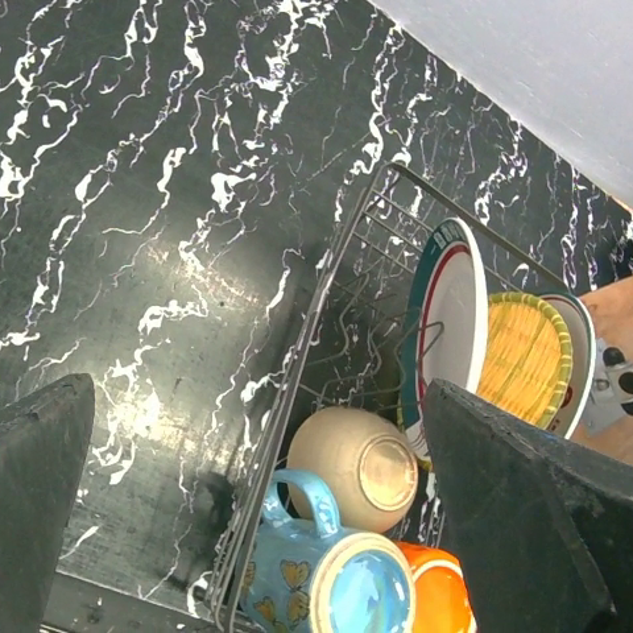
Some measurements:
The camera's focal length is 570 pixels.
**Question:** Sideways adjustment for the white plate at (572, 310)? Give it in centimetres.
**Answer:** right by 25.2

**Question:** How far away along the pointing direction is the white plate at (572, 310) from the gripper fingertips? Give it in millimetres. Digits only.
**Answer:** 220

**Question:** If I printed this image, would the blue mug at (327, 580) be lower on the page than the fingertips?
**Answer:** yes

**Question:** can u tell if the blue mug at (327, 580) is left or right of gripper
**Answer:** right

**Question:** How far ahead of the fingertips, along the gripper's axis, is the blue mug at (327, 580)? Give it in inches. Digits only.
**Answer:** 0.8

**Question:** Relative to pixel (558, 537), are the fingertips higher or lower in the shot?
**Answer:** higher

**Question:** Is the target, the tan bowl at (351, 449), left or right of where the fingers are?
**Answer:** right

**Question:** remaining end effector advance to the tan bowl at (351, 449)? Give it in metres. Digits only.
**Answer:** 0.129

